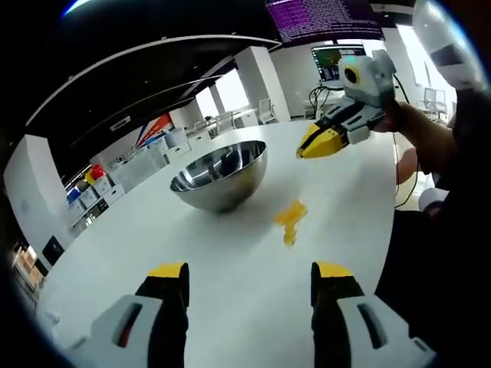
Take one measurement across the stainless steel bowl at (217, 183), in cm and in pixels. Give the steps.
Real span ~ 15.5 cm
Edges: (183, 200), (266, 158)
Span in the image = sqrt((266 - 183)**2 + (200 - 158)**2) = 93 px
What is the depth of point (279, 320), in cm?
11.8
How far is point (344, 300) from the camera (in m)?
0.052
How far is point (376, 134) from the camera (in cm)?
39.6
